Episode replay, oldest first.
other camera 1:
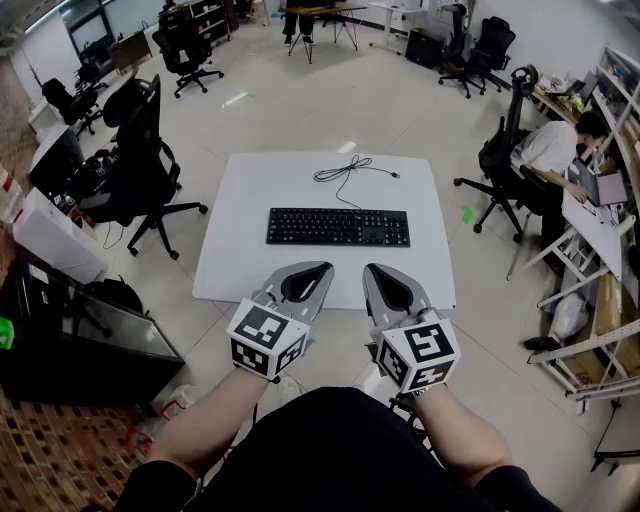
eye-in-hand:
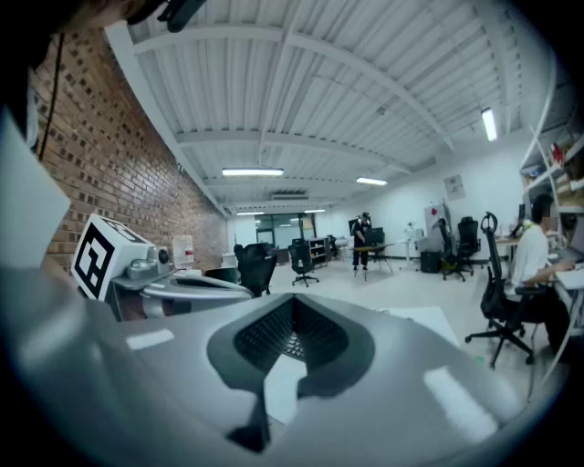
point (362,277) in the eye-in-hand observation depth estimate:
2.9 meters
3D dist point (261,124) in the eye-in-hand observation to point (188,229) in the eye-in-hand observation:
2.1 meters
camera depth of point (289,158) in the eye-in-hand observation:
2.8 meters
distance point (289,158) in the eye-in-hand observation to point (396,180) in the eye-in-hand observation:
3.6 meters
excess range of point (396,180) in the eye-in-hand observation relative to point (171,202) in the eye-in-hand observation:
2.3 meters
